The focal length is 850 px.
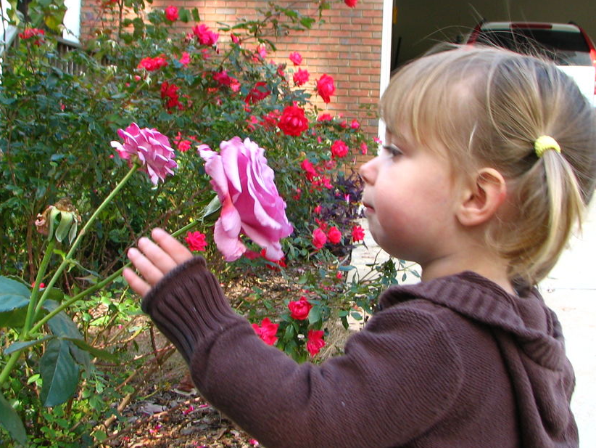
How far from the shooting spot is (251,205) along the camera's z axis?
3.45 feet

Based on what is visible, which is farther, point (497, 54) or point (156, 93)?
point (156, 93)

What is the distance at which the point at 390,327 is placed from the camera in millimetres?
1069

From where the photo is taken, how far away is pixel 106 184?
2690 mm

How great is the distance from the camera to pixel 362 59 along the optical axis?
9.17m

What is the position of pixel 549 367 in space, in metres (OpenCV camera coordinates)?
(0.35, 0.20, 1.17)

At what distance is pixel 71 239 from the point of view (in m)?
1.83

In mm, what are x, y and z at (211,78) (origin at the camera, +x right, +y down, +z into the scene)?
(-310, -522, 3032)

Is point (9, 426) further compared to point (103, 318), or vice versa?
point (103, 318)

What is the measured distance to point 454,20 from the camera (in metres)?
16.2

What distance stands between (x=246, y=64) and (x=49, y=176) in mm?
1115

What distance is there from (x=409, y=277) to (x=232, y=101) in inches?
80.2

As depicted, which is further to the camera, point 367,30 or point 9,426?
point 367,30

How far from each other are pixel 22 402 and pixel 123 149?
4.08ft

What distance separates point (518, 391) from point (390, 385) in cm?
20

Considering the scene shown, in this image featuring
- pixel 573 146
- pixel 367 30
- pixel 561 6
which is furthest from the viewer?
pixel 561 6

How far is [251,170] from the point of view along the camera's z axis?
105cm

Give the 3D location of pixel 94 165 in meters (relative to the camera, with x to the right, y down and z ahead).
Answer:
(-0.62, -0.18, 2.57)

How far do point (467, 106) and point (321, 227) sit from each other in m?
1.87

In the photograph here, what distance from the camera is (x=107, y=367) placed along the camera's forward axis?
267 cm

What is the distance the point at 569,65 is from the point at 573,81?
8526 millimetres

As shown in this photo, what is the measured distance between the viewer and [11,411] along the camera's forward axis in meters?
1.24

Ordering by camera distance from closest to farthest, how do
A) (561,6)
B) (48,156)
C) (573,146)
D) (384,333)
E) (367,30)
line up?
(384,333), (573,146), (48,156), (367,30), (561,6)
